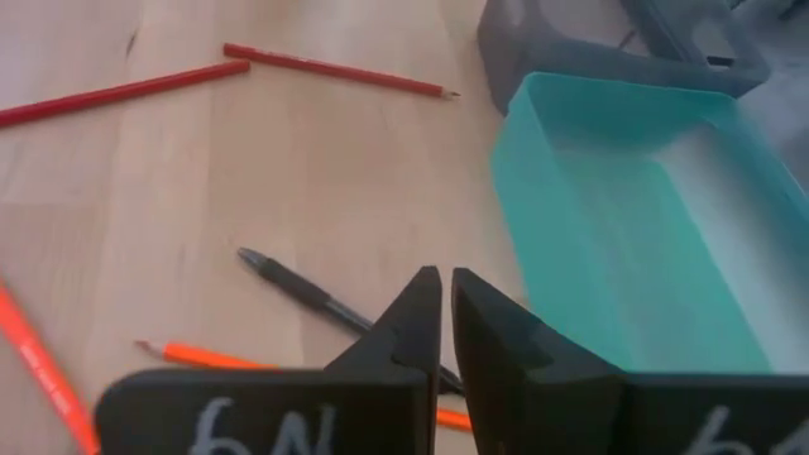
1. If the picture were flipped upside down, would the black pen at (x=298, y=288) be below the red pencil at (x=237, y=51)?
no
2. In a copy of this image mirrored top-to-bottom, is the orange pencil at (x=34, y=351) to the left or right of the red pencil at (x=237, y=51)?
left
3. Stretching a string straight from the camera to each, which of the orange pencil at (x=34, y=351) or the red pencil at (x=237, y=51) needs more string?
the red pencil
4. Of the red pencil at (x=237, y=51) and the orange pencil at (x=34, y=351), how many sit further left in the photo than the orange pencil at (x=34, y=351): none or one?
none
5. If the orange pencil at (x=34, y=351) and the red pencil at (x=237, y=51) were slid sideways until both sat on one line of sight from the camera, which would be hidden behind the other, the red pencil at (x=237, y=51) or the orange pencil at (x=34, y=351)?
the red pencil
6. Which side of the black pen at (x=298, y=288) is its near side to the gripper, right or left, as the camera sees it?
right
